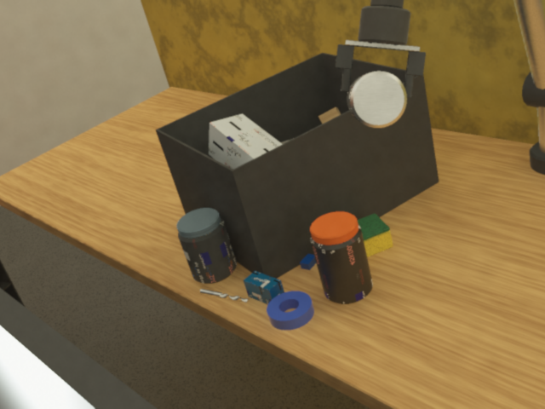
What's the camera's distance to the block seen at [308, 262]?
1177mm

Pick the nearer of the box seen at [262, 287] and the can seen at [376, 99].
the can

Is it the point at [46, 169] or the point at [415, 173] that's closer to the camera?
the point at [415, 173]

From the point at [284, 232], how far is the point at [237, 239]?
90mm

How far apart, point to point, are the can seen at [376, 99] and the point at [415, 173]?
398mm

